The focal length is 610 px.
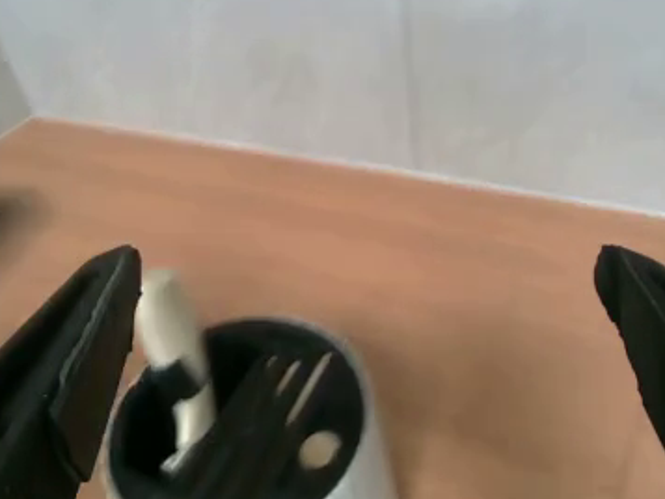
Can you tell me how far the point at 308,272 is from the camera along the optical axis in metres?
0.76

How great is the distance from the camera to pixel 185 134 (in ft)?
3.41

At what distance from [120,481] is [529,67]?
58.9cm

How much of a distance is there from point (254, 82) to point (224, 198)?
6.89 inches

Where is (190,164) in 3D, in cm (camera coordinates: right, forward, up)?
(-23.5, 101.8, 14.1)

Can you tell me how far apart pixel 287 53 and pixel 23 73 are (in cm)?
62.3

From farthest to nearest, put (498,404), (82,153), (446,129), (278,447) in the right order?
(82,153), (446,129), (498,404), (278,447)

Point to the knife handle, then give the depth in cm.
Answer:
(170, 345), 27.6 cm

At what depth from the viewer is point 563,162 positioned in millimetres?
735

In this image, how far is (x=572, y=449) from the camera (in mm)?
524

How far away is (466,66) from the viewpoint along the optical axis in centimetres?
71.7

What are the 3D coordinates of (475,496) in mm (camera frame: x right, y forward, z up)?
(120, 501, -207)

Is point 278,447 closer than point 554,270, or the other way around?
point 278,447

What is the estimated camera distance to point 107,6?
93.6 centimetres

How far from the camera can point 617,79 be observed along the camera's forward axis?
645mm

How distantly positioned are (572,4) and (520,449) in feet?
1.44

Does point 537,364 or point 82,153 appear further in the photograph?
point 82,153

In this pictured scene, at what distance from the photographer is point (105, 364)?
0.349 feet
